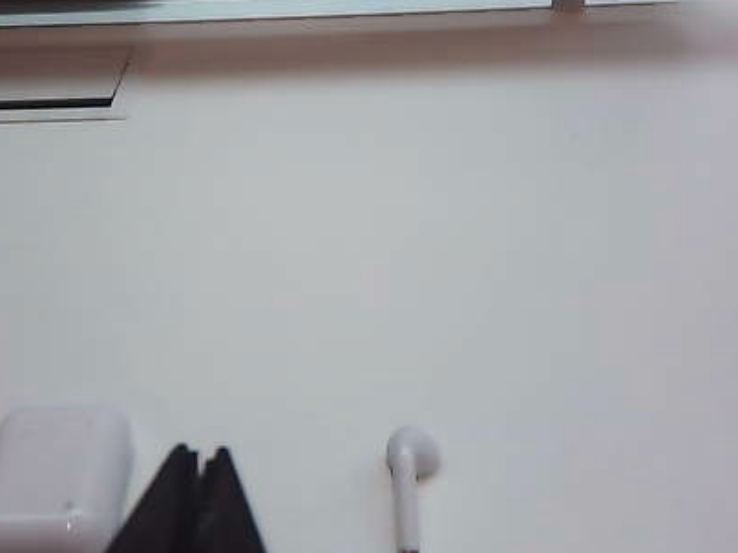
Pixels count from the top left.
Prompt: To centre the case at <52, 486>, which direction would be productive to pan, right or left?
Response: left

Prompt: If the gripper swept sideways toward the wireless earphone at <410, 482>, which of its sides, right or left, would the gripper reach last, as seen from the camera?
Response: right

